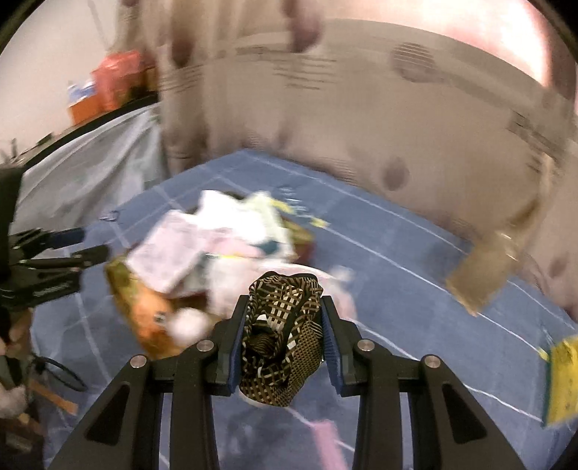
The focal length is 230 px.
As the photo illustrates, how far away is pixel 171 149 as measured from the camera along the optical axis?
0.65 m

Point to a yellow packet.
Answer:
[563, 381]

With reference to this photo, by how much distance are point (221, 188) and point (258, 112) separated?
9.66 inches

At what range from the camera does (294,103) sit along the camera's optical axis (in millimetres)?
454

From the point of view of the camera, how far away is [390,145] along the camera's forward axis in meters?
0.39

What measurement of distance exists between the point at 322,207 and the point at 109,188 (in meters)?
0.76

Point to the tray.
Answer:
(118, 285)

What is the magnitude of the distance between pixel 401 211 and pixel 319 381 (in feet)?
1.15

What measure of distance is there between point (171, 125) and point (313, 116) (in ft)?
1.48

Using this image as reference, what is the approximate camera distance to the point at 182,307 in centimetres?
21.8

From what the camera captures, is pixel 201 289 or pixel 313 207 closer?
pixel 201 289

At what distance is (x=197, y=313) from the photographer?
0.710 ft

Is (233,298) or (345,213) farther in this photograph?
(345,213)

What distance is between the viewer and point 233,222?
0.26 m

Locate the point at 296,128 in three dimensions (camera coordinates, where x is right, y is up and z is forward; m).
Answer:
(0.019, 0.249, 0.493)

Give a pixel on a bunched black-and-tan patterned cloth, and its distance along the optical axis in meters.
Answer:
(283,333), 0.093 meters

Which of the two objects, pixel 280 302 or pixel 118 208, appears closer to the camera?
pixel 280 302

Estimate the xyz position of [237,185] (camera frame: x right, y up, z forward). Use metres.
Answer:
(-0.107, 0.103, 0.461)

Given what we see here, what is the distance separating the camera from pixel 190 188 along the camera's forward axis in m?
0.45

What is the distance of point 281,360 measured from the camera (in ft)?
0.29
